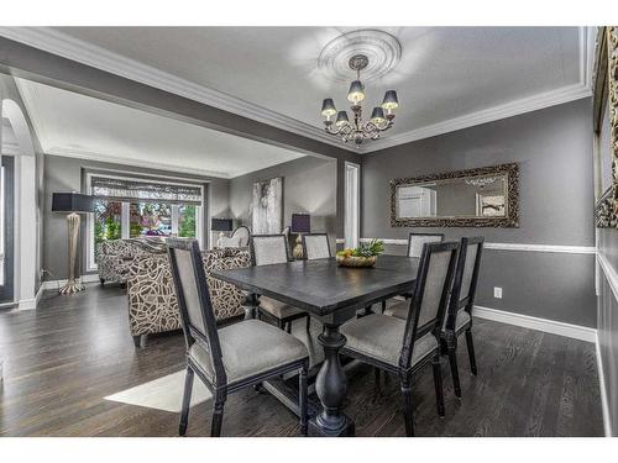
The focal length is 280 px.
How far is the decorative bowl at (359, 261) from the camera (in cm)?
211.7
